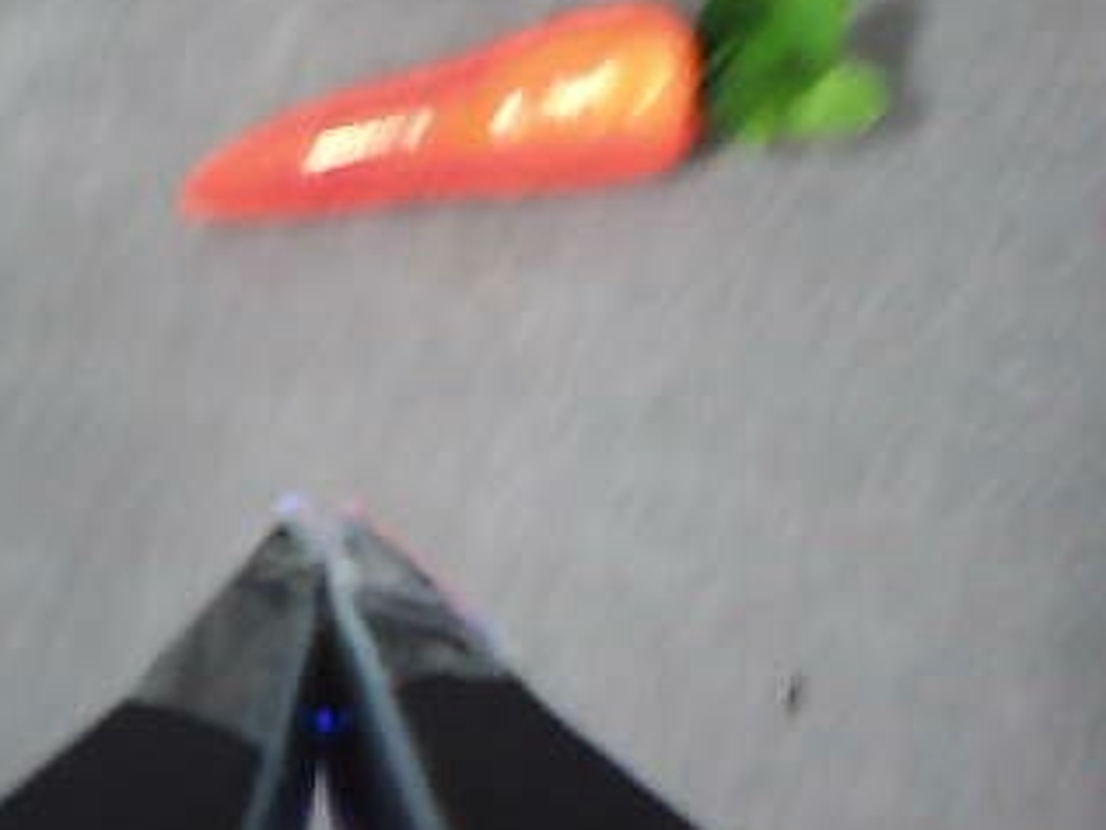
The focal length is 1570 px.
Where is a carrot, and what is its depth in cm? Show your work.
Pixel: (582, 99)
Endpoints: (192, 178), (703, 76)
Apparent size = √((703 - 192)² + (178 - 76)²) = 521 px
Real size ≈ 13.5 cm
Depth = focal length · real size / apparent size = 1570 · 13.5 / 521 = 40.7 cm
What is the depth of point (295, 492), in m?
0.383
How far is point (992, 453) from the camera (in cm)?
34.1
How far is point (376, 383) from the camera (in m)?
0.392
